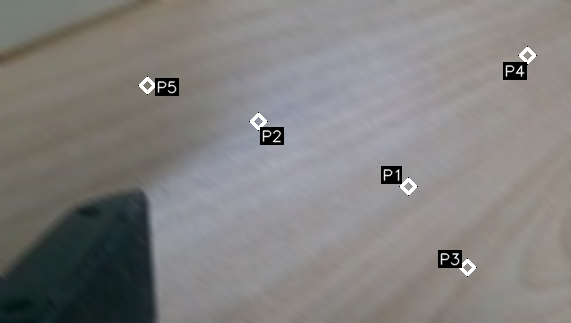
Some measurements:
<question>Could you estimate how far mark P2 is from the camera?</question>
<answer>14.4 centimeters</answer>
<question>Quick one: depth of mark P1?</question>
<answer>14.4 centimeters</answer>
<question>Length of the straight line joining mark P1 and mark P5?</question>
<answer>6.1 centimeters</answer>
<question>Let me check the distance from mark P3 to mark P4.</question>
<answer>6.7 centimeters</answer>
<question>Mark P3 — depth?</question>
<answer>13.7 centimeters</answer>
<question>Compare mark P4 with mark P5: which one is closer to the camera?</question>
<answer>mark P5</answer>
